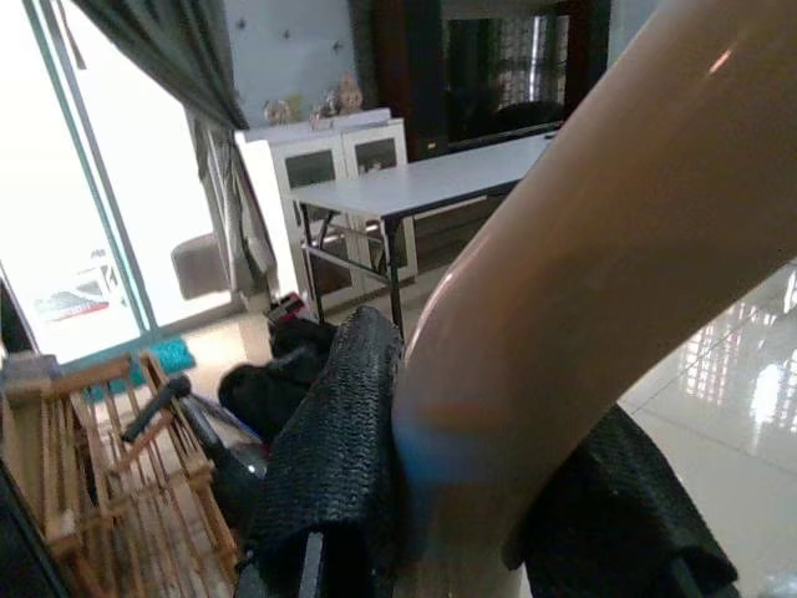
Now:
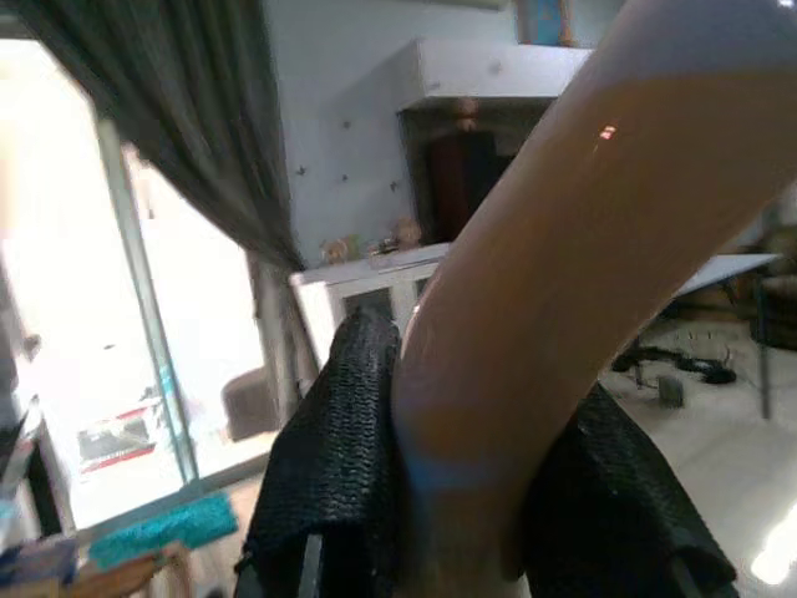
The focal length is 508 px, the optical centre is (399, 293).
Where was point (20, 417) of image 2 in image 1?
out of view
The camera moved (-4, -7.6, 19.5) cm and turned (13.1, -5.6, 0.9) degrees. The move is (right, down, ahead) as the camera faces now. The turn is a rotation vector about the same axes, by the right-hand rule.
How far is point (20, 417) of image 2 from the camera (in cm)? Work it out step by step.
In image 1: out of view, so can't triangulate
Estimated depth ≈ 118.0 cm
